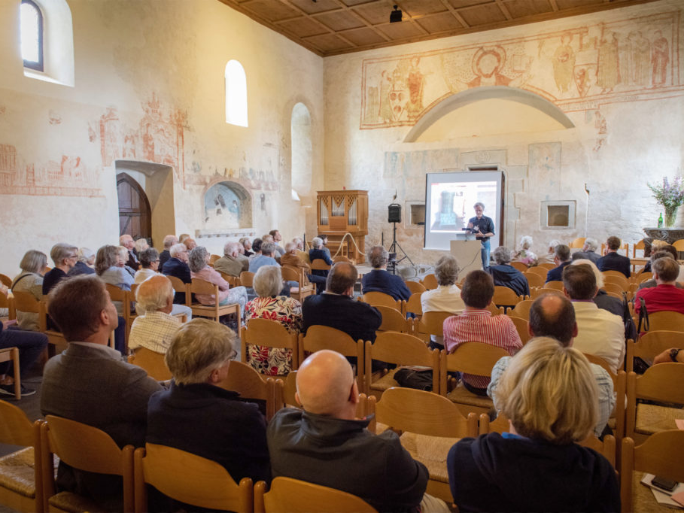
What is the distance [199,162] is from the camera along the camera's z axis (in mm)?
11696

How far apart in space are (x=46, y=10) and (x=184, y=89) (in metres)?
2.90

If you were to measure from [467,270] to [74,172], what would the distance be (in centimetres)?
722

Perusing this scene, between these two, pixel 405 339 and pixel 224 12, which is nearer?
pixel 405 339

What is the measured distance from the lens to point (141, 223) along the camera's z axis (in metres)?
11.5

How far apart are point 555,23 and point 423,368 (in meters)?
12.1

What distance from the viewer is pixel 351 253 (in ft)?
47.9

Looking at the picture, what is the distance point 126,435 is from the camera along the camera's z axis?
203 cm

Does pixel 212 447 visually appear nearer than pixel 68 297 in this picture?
Yes

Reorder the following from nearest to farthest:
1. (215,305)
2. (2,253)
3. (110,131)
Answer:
1. (215,305)
2. (2,253)
3. (110,131)

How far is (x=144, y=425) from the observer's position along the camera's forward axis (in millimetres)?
2065

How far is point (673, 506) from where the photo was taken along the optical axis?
1.82 meters

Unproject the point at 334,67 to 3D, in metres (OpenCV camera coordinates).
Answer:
(-0.23, -5.85, 15.63)

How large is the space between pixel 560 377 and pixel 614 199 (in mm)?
12446

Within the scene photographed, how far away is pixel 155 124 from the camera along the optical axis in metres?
10.7

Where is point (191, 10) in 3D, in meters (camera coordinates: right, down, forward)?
(-3.33, -5.47, 11.33)

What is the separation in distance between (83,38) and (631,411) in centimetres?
1025

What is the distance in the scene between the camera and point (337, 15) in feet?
41.8

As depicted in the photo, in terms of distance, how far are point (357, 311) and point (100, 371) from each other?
184 centimetres

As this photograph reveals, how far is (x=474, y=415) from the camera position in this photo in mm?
1923

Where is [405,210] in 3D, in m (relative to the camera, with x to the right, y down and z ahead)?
(1.86, -1.35, 14.72)

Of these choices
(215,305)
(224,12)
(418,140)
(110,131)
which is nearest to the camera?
(215,305)

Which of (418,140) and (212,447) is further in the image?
(418,140)
